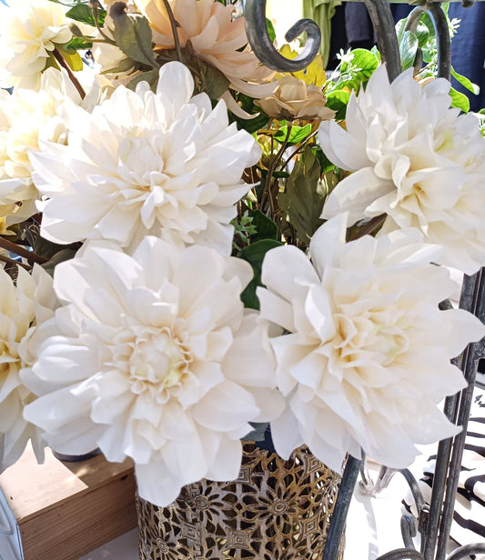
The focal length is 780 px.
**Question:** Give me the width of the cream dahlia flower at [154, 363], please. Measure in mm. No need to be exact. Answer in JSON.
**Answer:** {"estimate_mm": 146}

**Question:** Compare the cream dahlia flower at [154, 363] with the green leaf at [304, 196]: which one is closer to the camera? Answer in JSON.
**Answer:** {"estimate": "cream dahlia flower"}

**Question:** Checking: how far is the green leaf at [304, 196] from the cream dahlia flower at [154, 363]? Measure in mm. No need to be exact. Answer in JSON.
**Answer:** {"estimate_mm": 178}

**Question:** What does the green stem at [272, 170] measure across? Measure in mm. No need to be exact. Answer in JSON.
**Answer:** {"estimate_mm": 5}

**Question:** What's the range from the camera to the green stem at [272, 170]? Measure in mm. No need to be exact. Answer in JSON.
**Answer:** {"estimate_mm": 623}

